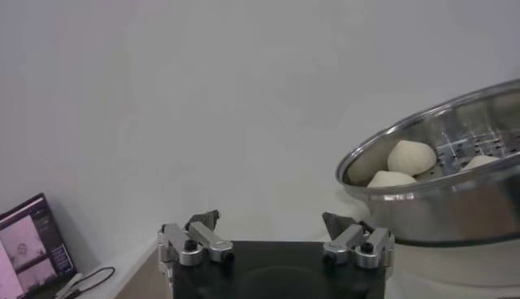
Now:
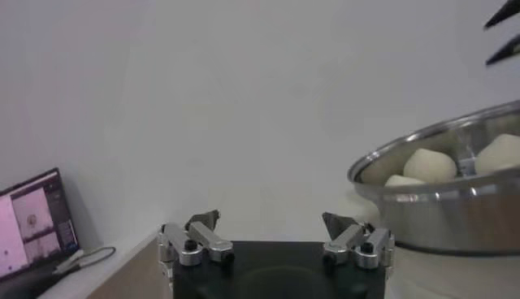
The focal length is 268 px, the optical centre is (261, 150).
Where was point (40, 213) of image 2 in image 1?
[30, 240]
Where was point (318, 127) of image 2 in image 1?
[302, 124]
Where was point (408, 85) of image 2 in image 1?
[384, 76]
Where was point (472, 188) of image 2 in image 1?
[450, 186]
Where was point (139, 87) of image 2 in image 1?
[118, 102]
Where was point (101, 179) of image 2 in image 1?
[90, 199]
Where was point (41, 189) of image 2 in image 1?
[27, 217]
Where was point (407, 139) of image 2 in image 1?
[387, 132]
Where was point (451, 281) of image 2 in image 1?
[439, 268]
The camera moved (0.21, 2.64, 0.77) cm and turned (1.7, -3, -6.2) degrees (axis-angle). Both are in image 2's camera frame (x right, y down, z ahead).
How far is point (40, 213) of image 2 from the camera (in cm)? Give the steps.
Match in image 1: (30, 240)
Lens distortion: small
With the camera's turn undone = (30, 240) rotated by (-1.7, 3, 6.2) degrees = (43, 221)
Disparity in y = 221 - 213 = 8 px, too small to triangulate
Estimated depth: about 75.0 cm
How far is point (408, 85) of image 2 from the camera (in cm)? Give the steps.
Match in image 1: (384, 76)
Lens distortion: small
With the camera's turn undone = (384, 76) rotated by (-1.7, 3, 6.2) degrees = (408, 97)
Disparity in y = 97 - 85 = 12 px
Pixels from centre = 97 - 150 = -53 px
Depth = (focal length * move down - pixels from centre * move ahead) / disparity = (268 * 2.64 - (-53) * 0.77) / 12 = (707.52 - (-40.81)) / 12 = 748.33 / 12 = 62.4 cm
